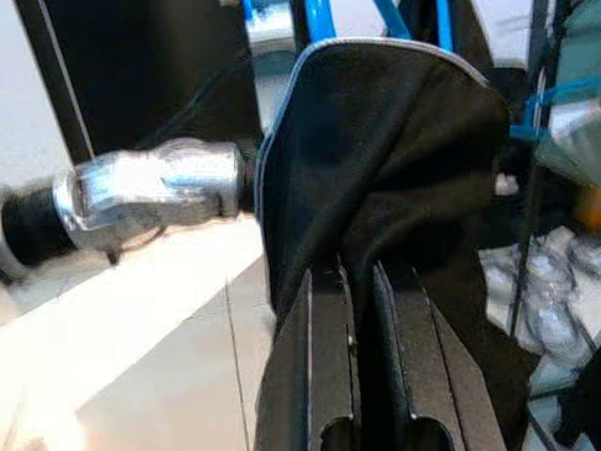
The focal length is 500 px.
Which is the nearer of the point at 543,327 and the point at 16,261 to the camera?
the point at 16,261

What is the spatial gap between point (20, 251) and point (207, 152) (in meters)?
0.14

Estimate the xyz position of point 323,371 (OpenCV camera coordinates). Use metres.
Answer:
(0.003, 0.021, 0.072)

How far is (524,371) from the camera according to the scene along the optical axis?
14.7 cm

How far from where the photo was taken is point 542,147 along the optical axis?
1.812 feet

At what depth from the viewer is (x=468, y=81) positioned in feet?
0.38

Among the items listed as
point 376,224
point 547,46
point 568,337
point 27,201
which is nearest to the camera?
point 376,224

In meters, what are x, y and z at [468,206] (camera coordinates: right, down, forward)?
(0.041, -0.005, 0.120)

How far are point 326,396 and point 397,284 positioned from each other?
0.091 feet

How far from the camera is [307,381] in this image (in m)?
0.07

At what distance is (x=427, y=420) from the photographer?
6.8cm

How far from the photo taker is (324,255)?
10.3cm

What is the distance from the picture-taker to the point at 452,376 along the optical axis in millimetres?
74

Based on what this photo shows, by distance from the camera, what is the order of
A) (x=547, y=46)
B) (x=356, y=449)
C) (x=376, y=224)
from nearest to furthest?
1. (x=356, y=449)
2. (x=376, y=224)
3. (x=547, y=46)

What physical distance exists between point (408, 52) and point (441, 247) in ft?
0.15

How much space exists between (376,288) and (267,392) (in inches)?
1.14

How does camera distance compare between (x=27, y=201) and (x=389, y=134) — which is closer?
(x=389, y=134)

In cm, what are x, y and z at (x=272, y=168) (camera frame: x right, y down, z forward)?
(-0.8, -1.5, 13.2)

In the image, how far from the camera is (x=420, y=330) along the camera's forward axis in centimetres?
8.0

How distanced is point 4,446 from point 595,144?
1337 millimetres

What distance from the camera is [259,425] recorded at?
0.07 metres

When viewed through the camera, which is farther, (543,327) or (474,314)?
(543,327)
